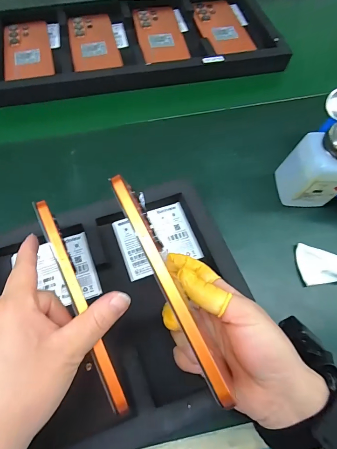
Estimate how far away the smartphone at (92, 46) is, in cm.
50.6
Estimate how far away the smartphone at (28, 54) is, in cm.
49.6
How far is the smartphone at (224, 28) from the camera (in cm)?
52.6
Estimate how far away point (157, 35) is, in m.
0.50
